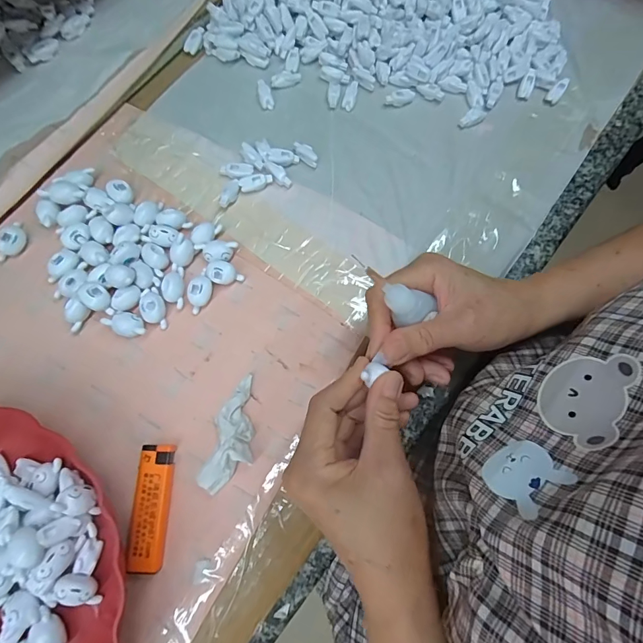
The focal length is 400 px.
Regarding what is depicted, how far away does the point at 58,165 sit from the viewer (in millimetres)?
357

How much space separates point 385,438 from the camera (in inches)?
8.81

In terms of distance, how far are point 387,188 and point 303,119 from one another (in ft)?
0.352

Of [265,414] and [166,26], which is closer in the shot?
[265,414]

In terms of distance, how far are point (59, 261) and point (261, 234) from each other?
0.527ft

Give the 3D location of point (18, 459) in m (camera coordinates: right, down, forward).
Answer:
(-0.216, 0.099, 0.285)

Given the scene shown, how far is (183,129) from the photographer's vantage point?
0.369 m

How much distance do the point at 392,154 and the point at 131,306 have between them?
0.864 feet

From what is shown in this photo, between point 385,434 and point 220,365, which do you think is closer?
point 385,434

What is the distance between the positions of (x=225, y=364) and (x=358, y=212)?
17.2 centimetres

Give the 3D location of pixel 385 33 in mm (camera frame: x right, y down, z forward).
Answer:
(62, -276, 384)

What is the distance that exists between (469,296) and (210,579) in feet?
0.830

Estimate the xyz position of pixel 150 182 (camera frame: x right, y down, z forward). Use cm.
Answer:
(-15.2, -12.4, 35.6)

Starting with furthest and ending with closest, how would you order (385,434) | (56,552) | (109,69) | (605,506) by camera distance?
(109,69) > (56,552) > (385,434) > (605,506)

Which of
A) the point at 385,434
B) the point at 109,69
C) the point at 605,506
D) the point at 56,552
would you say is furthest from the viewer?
the point at 109,69

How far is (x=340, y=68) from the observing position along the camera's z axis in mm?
390

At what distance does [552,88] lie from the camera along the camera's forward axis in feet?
1.271

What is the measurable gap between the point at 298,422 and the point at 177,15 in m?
0.402

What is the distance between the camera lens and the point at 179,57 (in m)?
0.391

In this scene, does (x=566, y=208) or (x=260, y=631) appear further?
(x=566, y=208)

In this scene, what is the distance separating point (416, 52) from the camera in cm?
37.7

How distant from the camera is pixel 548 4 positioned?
0.411 metres

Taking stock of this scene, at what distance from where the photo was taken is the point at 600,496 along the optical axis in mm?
152
